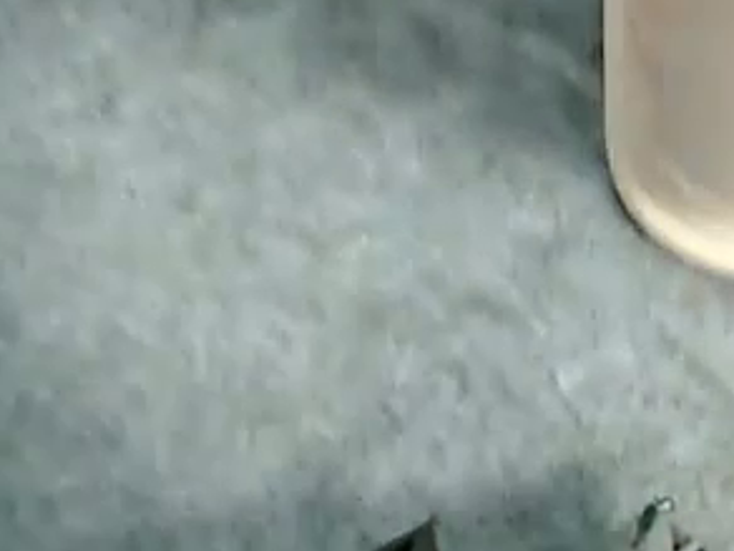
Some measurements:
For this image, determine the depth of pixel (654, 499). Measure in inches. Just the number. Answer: 4.9
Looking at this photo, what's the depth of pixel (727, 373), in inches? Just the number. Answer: 4.9
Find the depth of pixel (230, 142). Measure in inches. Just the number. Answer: 5.8
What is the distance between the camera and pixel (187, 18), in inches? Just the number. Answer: 6.0
